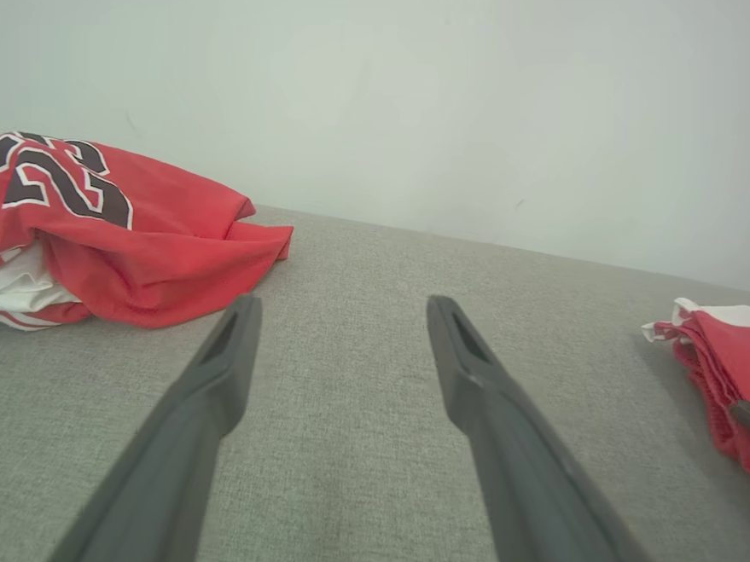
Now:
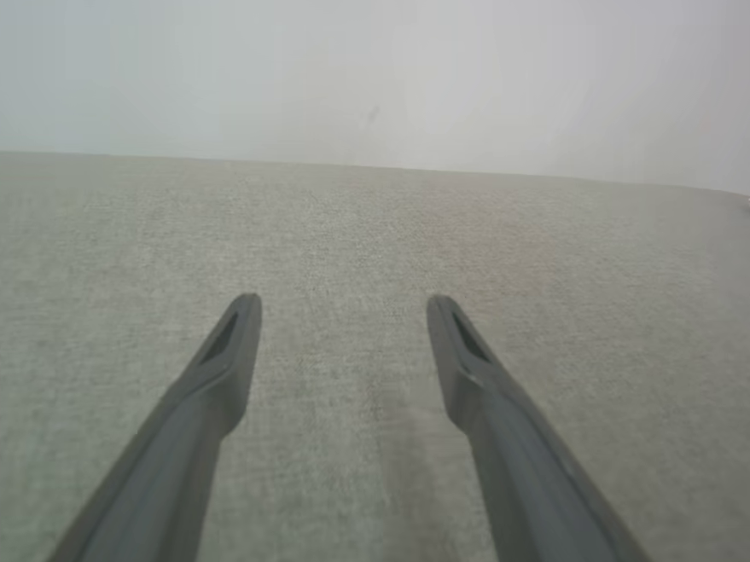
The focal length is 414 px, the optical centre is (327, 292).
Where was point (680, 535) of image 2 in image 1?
[649, 452]
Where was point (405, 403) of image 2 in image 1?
[526, 372]
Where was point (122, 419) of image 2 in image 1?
[411, 349]
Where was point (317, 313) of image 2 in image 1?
[486, 328]
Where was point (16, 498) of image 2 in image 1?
[382, 364]
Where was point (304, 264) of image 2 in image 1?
[478, 305]
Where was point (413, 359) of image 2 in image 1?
[532, 357]
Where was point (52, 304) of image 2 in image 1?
[371, 301]
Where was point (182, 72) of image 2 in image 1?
[389, 166]
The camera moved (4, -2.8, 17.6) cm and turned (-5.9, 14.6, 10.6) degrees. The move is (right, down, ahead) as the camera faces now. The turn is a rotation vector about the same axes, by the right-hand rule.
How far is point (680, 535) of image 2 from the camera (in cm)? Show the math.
Match in image 1: (649, 452)
Lens distortion: too large to triangulate
Depth by eye ≈ 10.2 cm
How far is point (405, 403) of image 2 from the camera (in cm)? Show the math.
Match in image 1: (526, 372)
Lens distortion: small
With the camera's turn undone = (526, 372) rotated by (5.9, -14.6, -10.6) degrees = (413, 299)
Shift in y = 299 - 403 = -104 px
Pixels from centre = 299 - 292 = 7 px
Depth = (focal length · move down - pixels from centre · move ahead) / shift = (414 · (-2.8) - 7 · 17.6) / (-104) = (-1159.2 - 123.2) / (-104) = -1282.4 / (-104) = 12.3 cm
